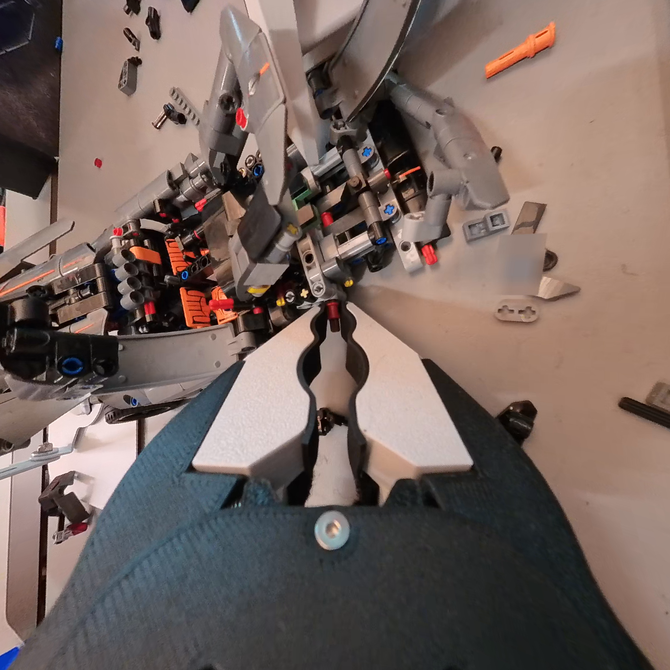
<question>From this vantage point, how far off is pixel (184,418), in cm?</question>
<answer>7.4</answer>
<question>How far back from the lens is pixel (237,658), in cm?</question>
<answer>3.7</answer>
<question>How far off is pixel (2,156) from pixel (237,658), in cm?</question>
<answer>50.2</answer>
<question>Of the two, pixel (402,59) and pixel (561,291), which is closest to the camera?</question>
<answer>pixel (561,291)</answer>
